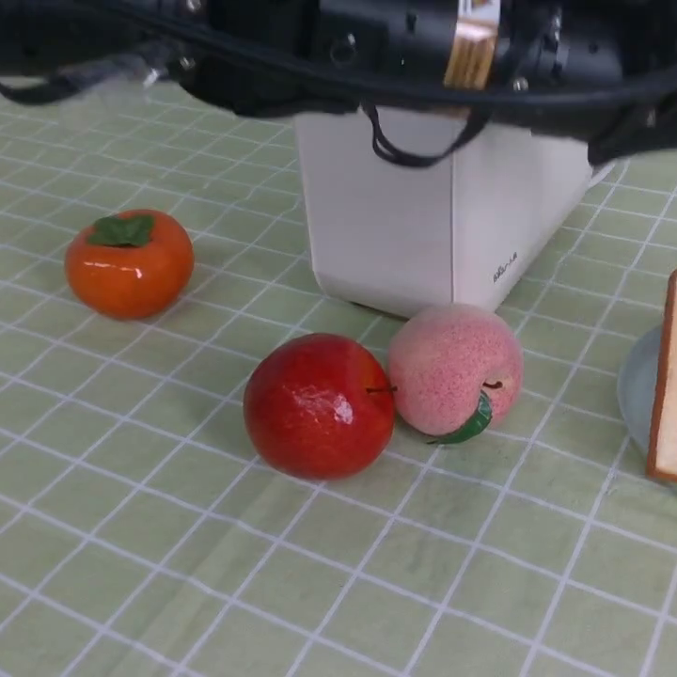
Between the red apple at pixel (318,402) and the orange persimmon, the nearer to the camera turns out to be the red apple.
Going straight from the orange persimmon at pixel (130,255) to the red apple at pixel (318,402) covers 0.225 m.
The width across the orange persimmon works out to 0.086 m.
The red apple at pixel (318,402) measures 0.081 m across.
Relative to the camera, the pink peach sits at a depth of 0.458 m.
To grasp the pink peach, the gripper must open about 0.076 m.
